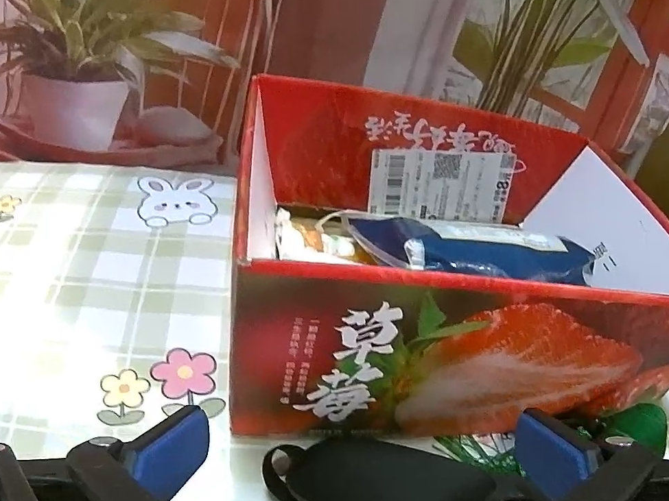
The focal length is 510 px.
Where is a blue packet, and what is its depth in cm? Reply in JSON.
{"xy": [479, 246], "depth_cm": 30.7}
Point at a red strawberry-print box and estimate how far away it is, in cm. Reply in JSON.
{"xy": [438, 348], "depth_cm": 24.6}
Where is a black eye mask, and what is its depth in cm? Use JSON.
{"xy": [390, 482], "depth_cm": 24.8}
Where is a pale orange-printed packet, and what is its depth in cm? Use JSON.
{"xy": [312, 238], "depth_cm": 38.2}
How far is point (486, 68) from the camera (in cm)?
55.3
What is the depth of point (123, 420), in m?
0.27
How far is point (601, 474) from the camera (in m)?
0.08
